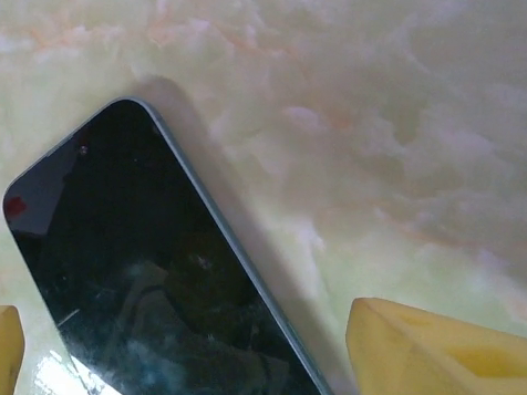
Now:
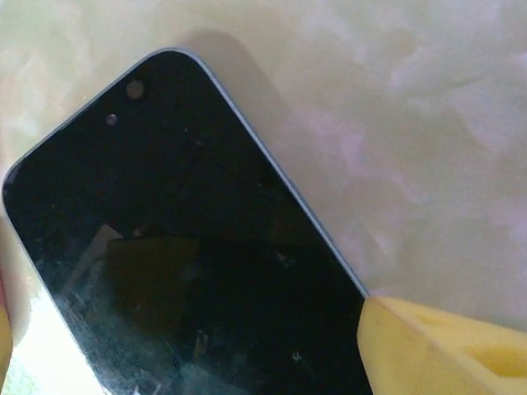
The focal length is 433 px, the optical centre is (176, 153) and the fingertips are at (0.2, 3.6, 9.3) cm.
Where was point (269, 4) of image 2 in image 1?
[124, 91]
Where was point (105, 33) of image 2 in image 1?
[21, 124]
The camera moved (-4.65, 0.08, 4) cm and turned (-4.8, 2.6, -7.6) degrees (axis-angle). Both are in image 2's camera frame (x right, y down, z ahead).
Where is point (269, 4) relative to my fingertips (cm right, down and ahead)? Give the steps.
In image 1: (124, 91)
Lens distortion: small
With the camera's turn undone = (124, 91) rotated by (4.8, -2.6, 7.6) degrees = (114, 45)
Disparity in x = 114 - 269 = -155 px
Pixels from centre = 114 - 176 = -62 px
Depth = (focal length × move right - pixels from centre × move ahead) / disparity = (433 × (-4.65) - (-62) × 4) / (-155) = (-2013.45 - (-248)) / (-155) = -1765.45 / (-155) = 11.4 cm
Right of the camera = (x - centre x) × depth / focal length = (269 - 176) × 11.4 / 433 = 2.4 cm
Down from the camera = (y - centre y) × depth / focal length = (4 - 153) × 11.4 / 433 = -3.9 cm
From the fingertips = (right, down, depth) - fingertips = (2.4, -3.9, 11.4) - (0.2, 3.6, 9.3) = (2.2, -7.5, 2.1) cm
Is that point where the fingertips would close? no
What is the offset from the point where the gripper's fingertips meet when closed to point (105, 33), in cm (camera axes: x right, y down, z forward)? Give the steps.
In image 1: (21, 124)
Lens distortion: small
With the camera's turn undone = (21, 124) rotated by (4.8, -2.6, 7.6) degrees = (4, 64)
Disparity in x = 4 - 105 = -101 px
Pixels from centre = 4 - 176 = -172 px
Depth = (focal length × move right - pixels from centre × move ahead) / disparity = (433 × (-4.65) - (-172) × 4) / (-101) = (-2013.45 - (-688)) / (-101) = -1325.45 / (-101) = 13.1 cm
Right of the camera = (x - centre x) × depth / focal length = (105 - 176) × 13.1 / 433 = -2.1 cm
Down from the camera = (y - centre y) × depth / focal length = (33 - 153) × 13.1 / 433 = -3.6 cm
From the fingertips = (right, down, depth) - fingertips = (-2.1, -3.6, 13.1) - (0.2, 3.6, 9.3) = (-2.3, -7.2, 3.8) cm
Is that point where the fingertips would close? no
